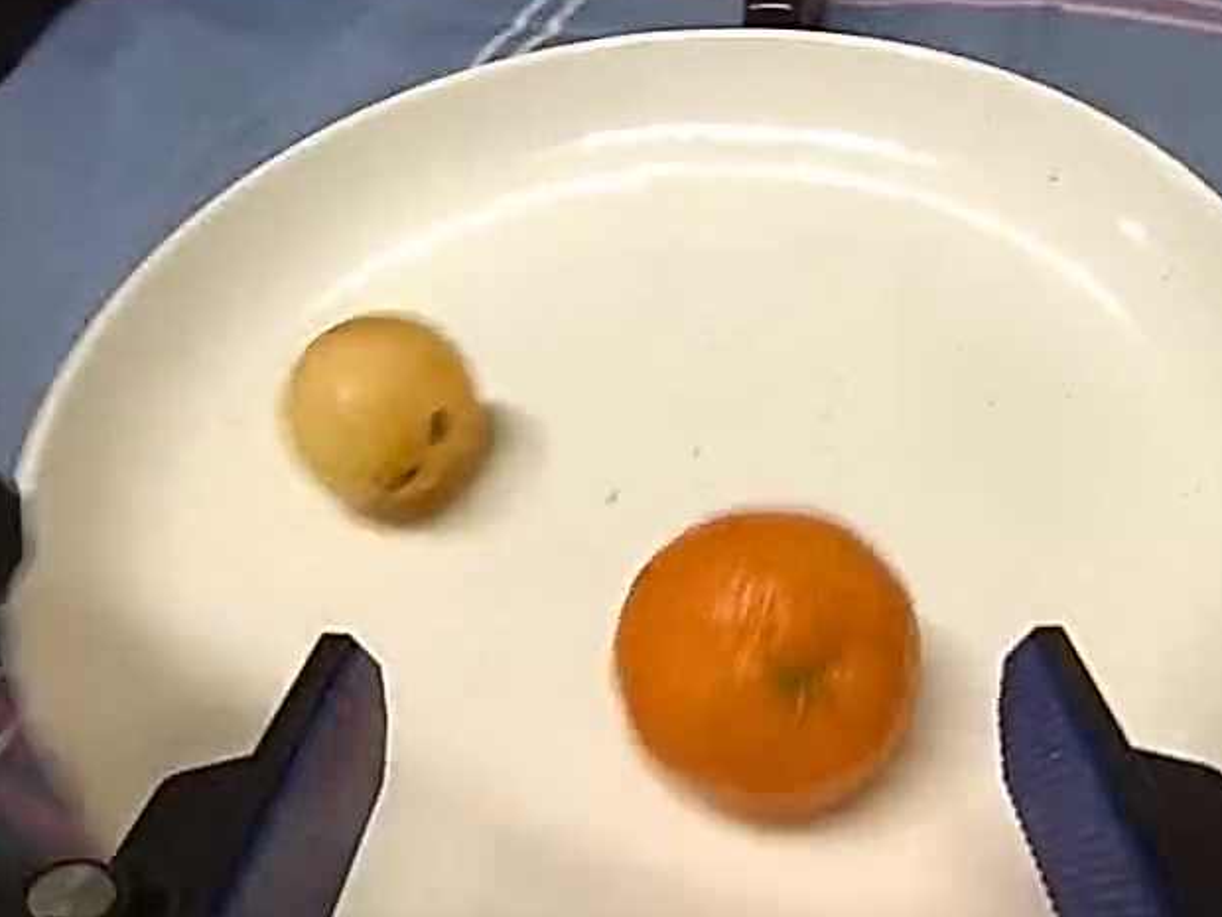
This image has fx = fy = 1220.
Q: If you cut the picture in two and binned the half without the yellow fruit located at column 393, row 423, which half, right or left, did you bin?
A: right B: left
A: A
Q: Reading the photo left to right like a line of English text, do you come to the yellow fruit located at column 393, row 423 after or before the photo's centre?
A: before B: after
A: A
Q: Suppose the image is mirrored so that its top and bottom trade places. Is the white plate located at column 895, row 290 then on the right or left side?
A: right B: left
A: A
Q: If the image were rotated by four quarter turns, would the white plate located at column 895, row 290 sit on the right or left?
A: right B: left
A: A
